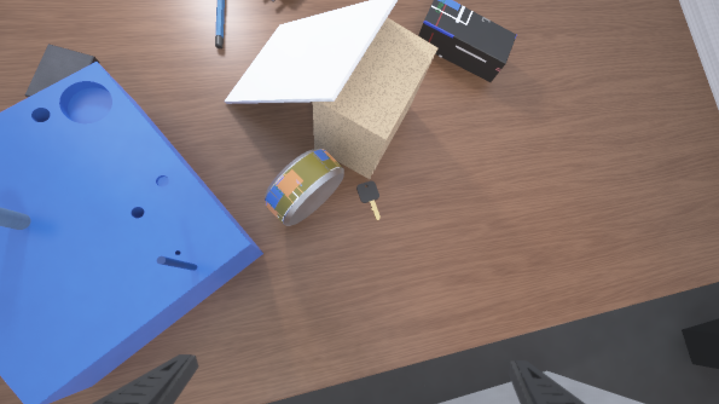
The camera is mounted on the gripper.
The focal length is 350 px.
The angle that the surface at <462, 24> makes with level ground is 0 degrees.
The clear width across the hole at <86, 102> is 4 centimetres.
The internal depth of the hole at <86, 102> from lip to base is 1 centimetre.
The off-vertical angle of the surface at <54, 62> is 90 degrees.
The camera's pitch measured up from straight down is 16 degrees.
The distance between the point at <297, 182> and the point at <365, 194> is 11 centimetres.
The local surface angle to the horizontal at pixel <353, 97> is 0 degrees.
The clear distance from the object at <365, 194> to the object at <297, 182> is 3 centimetres.
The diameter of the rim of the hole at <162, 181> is 1 centimetre.
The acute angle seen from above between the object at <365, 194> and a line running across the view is 71 degrees.
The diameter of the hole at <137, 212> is 1 centimetre.
